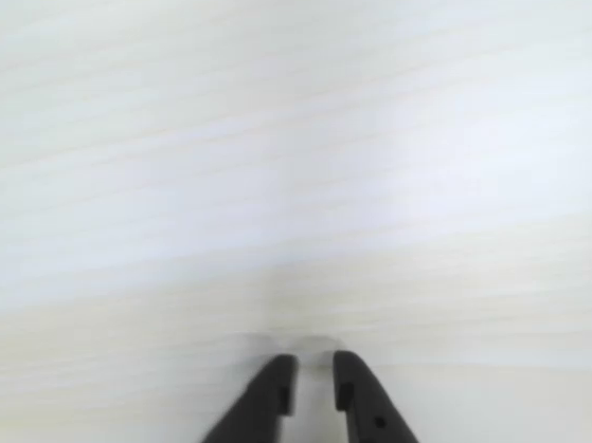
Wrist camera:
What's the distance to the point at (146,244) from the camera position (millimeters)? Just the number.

134

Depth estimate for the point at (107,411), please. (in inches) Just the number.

5.3

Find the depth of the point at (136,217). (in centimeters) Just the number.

13.5

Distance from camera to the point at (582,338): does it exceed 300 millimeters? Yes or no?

no

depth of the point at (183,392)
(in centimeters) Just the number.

13.2

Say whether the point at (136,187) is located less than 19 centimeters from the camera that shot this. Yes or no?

yes

